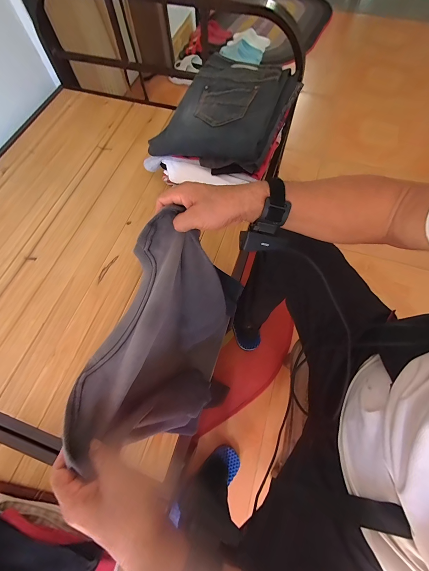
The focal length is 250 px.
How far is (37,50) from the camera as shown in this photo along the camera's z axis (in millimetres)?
791

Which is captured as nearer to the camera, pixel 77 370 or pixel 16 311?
pixel 77 370

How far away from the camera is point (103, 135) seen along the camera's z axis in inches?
29.77

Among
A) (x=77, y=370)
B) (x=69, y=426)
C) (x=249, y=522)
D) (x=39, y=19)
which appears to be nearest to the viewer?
(x=69, y=426)

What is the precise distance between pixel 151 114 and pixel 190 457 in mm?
1033

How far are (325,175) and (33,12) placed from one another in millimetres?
1197

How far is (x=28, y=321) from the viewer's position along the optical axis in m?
0.538

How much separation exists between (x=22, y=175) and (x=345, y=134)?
1.430 m

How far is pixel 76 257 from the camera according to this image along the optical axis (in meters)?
0.598

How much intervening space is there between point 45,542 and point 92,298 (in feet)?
1.271

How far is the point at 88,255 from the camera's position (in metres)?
0.600

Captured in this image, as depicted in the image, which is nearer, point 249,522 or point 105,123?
point 249,522

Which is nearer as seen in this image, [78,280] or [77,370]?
[77,370]

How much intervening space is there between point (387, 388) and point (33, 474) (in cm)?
58.6

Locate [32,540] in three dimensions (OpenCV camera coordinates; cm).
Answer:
(-24.2, 33.9, 33.4)

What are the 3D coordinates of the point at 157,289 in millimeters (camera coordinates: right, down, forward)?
(-81, 5, 358)

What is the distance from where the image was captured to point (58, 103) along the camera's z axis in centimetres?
82.0

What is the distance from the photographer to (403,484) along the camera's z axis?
0.256 meters

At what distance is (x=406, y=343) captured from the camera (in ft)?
1.109

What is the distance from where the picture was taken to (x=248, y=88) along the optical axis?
1.843 ft

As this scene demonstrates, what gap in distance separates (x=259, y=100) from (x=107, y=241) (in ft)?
1.542

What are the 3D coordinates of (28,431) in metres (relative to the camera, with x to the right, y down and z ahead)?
(-0.335, 0.262, 0.453)

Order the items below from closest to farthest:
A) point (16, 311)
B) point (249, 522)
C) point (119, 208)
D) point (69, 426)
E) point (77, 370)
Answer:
point (69, 426) → point (249, 522) → point (77, 370) → point (16, 311) → point (119, 208)
